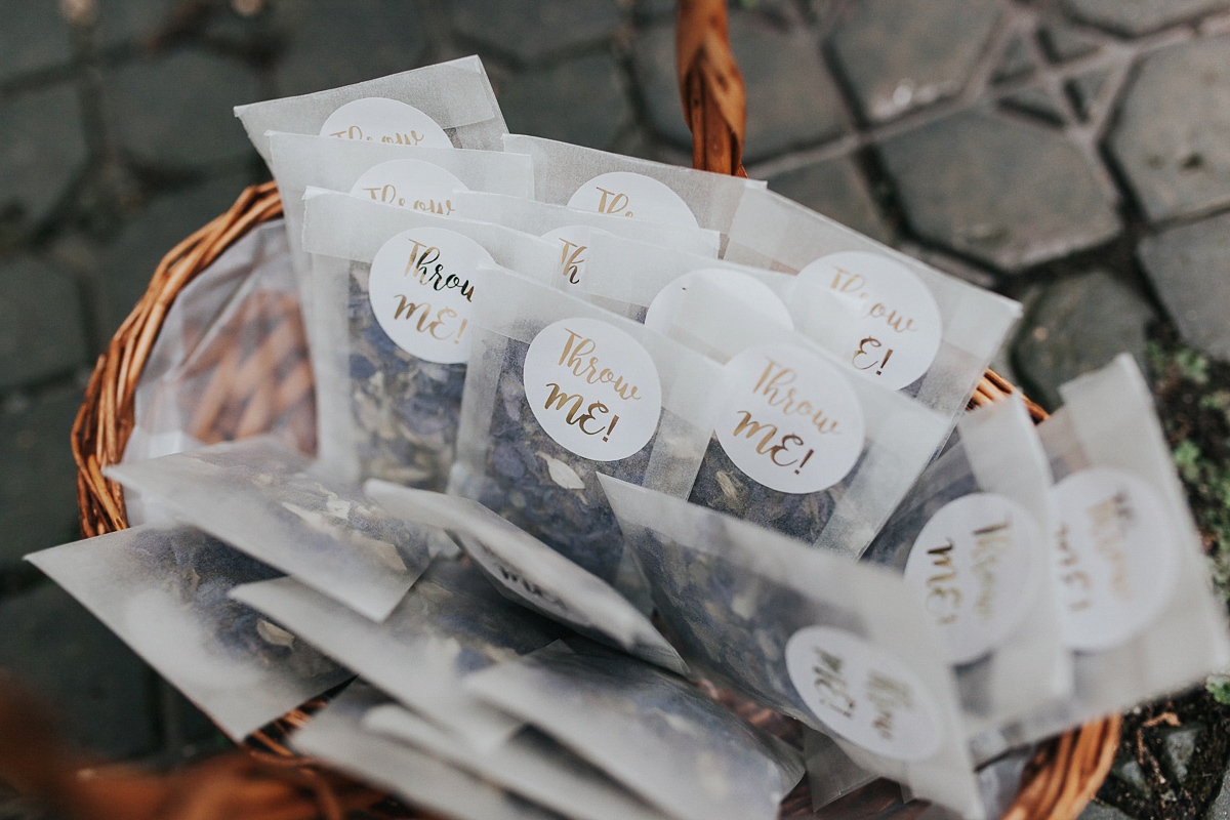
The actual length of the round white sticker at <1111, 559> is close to 1.8 inches.
